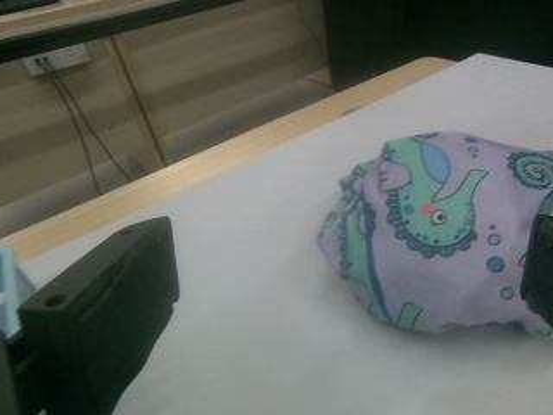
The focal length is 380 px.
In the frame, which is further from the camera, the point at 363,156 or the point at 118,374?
the point at 363,156

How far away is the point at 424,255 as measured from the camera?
0.679 feet

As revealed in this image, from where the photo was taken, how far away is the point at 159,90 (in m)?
1.425

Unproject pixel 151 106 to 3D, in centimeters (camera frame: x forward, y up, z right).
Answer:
(143.1, 37.3, -45.8)

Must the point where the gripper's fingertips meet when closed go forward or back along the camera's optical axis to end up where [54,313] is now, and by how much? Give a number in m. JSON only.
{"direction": "back", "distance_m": 0.052}

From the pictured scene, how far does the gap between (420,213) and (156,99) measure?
1.384 m

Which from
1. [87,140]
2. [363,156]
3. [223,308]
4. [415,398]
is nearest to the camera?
[415,398]

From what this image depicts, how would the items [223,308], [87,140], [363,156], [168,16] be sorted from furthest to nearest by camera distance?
[87,140], [168,16], [363,156], [223,308]

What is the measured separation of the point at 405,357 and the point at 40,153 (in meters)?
1.362

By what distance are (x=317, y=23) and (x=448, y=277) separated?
5.458 ft

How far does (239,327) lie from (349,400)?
89 millimetres

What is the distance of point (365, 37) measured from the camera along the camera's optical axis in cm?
131.4

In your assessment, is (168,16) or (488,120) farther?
(168,16)

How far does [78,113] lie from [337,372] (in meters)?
1.328

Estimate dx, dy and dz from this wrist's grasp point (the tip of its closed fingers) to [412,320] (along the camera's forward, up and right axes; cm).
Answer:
(9.8, -5.8, 5.8)

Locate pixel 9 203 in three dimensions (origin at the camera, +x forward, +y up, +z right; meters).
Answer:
(1.278, 0.013, -0.849)

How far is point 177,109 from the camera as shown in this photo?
148.8 cm

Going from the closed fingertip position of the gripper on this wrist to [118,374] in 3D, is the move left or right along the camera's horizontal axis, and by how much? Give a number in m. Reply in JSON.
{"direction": "left", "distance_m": 0.049}

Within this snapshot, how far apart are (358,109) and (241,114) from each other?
1.202 metres

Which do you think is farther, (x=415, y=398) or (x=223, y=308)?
(x=223, y=308)

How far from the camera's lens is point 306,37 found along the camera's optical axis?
162.9 centimetres

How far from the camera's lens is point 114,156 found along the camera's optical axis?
1412mm

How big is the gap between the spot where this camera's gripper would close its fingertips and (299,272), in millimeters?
183

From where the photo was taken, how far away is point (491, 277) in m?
0.188

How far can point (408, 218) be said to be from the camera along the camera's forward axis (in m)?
0.220

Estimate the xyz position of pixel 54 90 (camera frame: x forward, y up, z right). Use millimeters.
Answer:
(1231, 363, -687)

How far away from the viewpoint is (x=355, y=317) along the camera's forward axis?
0.249 metres
